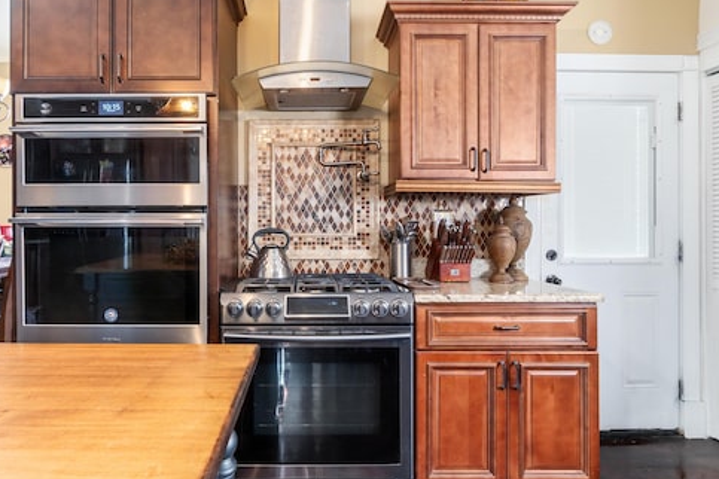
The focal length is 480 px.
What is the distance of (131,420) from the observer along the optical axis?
28.0 inches

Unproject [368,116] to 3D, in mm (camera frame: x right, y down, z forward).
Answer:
(42, -699, 2712)

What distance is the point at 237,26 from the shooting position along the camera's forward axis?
2642mm

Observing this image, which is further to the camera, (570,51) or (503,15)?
(570,51)

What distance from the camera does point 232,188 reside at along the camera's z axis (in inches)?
96.3

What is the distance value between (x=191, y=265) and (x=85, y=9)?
1.20 metres

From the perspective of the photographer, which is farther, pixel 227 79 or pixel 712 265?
pixel 712 265

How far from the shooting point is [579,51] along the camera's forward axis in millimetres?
2875

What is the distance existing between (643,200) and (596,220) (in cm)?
30

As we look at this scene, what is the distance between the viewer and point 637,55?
9.50 ft

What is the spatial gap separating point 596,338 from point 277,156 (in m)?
1.78

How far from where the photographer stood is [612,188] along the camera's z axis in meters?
2.91

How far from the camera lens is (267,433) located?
196 centimetres

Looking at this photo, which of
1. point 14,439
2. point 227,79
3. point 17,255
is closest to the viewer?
point 14,439

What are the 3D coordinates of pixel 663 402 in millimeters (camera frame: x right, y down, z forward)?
(1730, 935, 2952)

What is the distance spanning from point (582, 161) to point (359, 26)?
1.51 metres

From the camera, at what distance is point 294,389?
1968 mm

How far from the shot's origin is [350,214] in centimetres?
270

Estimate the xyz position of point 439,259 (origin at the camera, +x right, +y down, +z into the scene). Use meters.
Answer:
(0.41, 0.10, 2.55)

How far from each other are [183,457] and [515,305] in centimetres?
174

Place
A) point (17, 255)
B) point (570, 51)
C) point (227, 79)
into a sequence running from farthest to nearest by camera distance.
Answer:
point (570, 51)
point (227, 79)
point (17, 255)

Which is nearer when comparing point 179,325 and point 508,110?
point 179,325

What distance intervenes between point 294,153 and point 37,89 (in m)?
1.26
